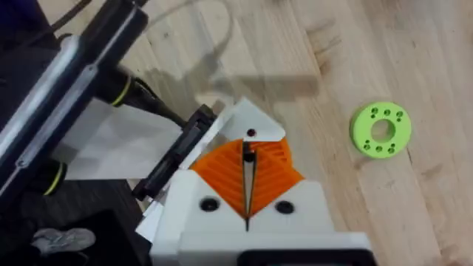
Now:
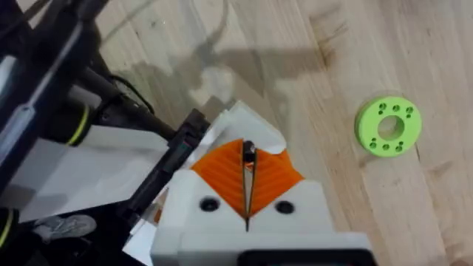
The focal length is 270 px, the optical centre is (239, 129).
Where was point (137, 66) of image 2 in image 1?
[149, 72]
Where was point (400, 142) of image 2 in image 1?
[392, 145]
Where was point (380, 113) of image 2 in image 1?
[372, 117]
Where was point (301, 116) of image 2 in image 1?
[299, 120]
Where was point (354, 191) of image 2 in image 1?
[350, 192]
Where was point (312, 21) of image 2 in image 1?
[309, 34]
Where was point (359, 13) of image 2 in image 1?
[351, 27]
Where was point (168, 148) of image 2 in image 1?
[181, 132]
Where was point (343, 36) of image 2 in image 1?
[337, 47]
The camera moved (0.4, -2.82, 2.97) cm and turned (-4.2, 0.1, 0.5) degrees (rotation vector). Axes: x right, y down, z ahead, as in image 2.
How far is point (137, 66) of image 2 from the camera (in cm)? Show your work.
Same point in image 1: (149, 72)
Lens distortion: small
Corrected for the turn = (149, 72) rotated by (4.2, -0.1, -0.5) degrees = (146, 52)
Shift in y = 52 - 66 = -14 px
Pixels from centre = 52 - 129 = -77 px
Depth = (focal length × move down - pixels from centre × move ahead) / shift = (270 × (-2.82) - (-77) × 2.97) / (-14) = (-761.4 - (-228.69)) / (-14) = -532.71 / (-14) = 38.1 cm
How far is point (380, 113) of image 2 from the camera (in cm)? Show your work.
Same point in image 1: (372, 117)
Lens distortion: small
Corrected for the turn = (372, 117) rotated by (4.2, -0.1, -0.5) degrees = (372, 96)
Shift in y = 96 - 113 = -17 px
Pixels from centre = 96 - 129 = -33 px
Depth = (focal length × move down - pixels from centre × move ahead) / shift = (270 × (-2.82) - (-33) × 2.97) / (-17) = (-761.4 - (-98.01)) / (-17) = -663.39 / (-17) = 39.0 cm
